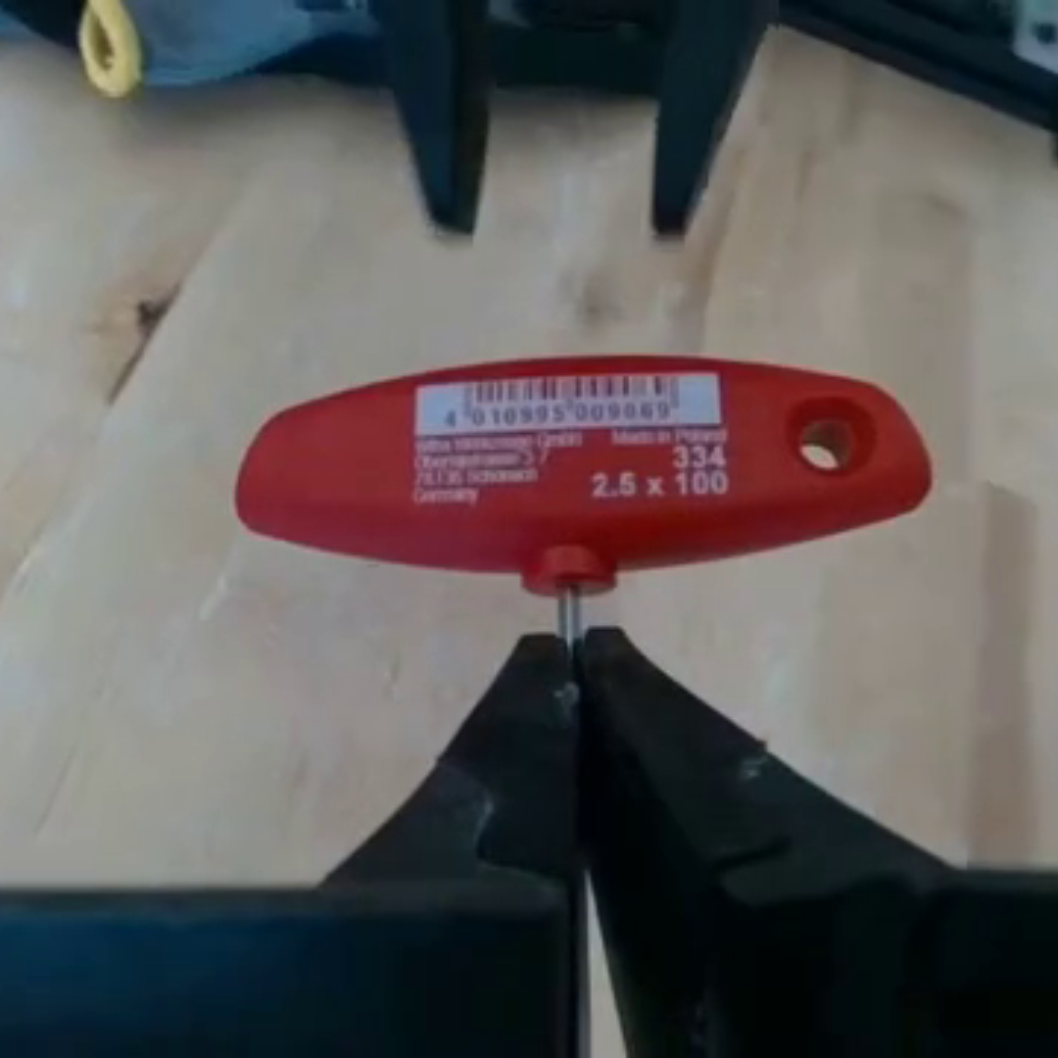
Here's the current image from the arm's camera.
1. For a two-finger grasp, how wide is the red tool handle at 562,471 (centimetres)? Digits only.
2.5
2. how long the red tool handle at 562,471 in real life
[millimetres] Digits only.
76
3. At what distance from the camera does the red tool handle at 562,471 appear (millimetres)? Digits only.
102
